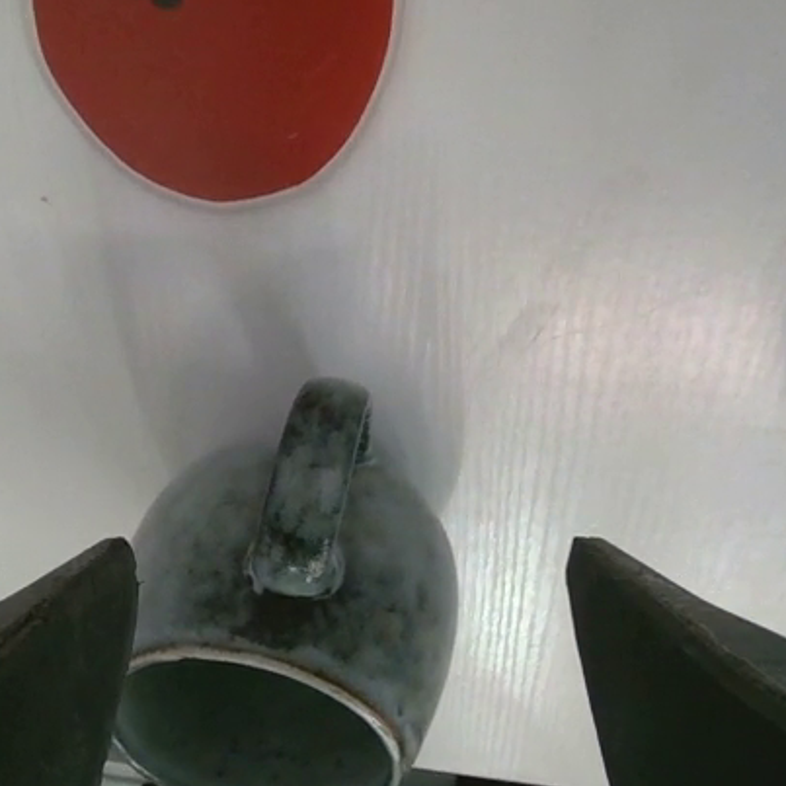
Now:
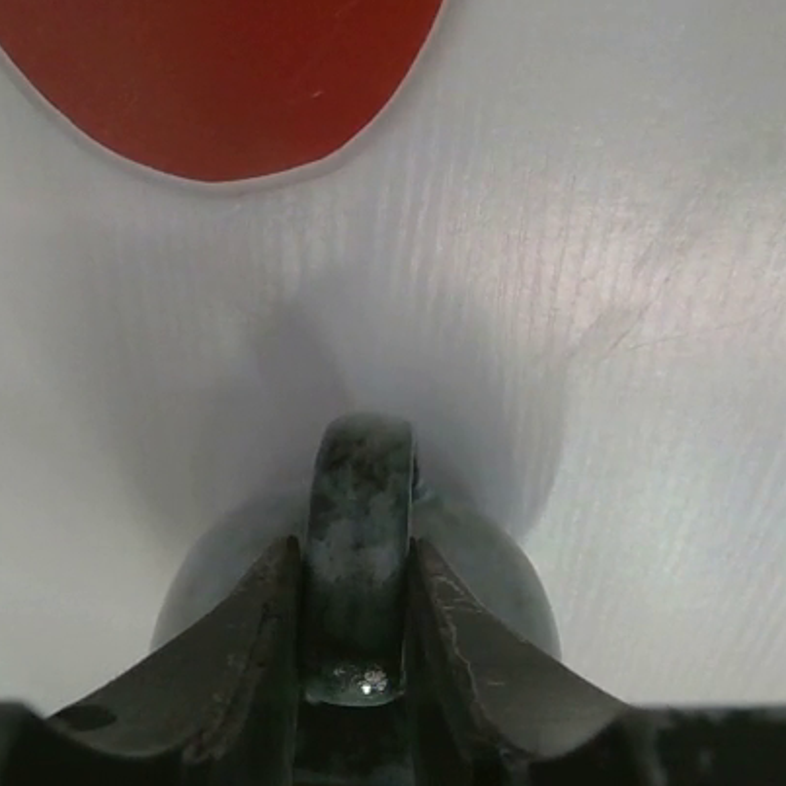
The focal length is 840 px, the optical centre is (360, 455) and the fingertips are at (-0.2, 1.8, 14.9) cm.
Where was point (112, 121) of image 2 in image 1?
[144, 154]
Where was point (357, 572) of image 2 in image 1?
[310, 483]
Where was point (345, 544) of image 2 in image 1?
[305, 463]
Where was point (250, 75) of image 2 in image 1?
[244, 123]
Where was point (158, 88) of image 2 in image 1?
[177, 132]
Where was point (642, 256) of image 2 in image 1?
[548, 263]
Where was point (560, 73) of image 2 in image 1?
[473, 122]
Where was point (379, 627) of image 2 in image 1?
[320, 526]
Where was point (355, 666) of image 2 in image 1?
[296, 560]
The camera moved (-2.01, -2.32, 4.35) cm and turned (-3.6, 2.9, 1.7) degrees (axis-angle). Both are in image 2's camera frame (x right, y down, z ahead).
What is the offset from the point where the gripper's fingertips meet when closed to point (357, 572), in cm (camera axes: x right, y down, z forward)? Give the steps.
In image 1: (310, 483)
Lens distortion: small
Without the rotation = (310, 483) rotated by (3.6, -2.9, -1.7) degrees = (267, 432)
Disparity in y = 432 − 572 = -140 px
Pixels from centre = 432 − 455 = -23 px
Depth = (focal length × move down − pixels from centre × move ahead) / disparity = (840 × (-2.32) − (-23) × 4.35) / (-140) = (-1948.8 − (-100.05)) / (-140) = -1848.75 / (-140) = 13.2 cm
Right of the camera = (x − centre x) × depth / focal length = (357 − 360) × 13.2 / 840 = 0.0 cm
Down from the camera = (y − centre y) × depth / focal length = (572 − 455) × 13.2 / 840 = 1.8 cm
From the fingertips = (right, down, depth) − fingertips = (0.0, 1.8, 13.2) − (-0.2, 1.8, 14.9) = (0.2, 0.0, -1.7) cm
Between the fingers? maybe
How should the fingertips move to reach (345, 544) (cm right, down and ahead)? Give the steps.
In image 1: (305, 463)
Lens distortion: small
Without the rotation = (305, 463) rotated by (3.6, -2.9, -1.7) degrees = (261, 412)
Disparity in y = 412 − 544 = -132 px
Pixels from centre = 412 − 455 = -43 px
Depth = (focal length × move down − pixels from centre × move ahead) / disparity = (840 × (-2.32) − (-43) × 4.35) / (-132) = (-1948.8 − (-187.05)) / (-132) = -1761.75 / (-132) = 13.3 cm
Right of the camera = (x − centre x) × depth / focal length = (345 − 360) × 13.3 / 840 = -0.2 cm
Down from the camera = (y − centre y) × depth / focal length = (544 − 455) × 13.3 / 840 = 1.4 cm
From the fingertips = (right, down, depth) − fingertips = (-0.2, 1.4, 13.3) − (-0.2, 1.8, 14.9) = (0.0, -0.4, -1.6) cm
Between the fingers? maybe
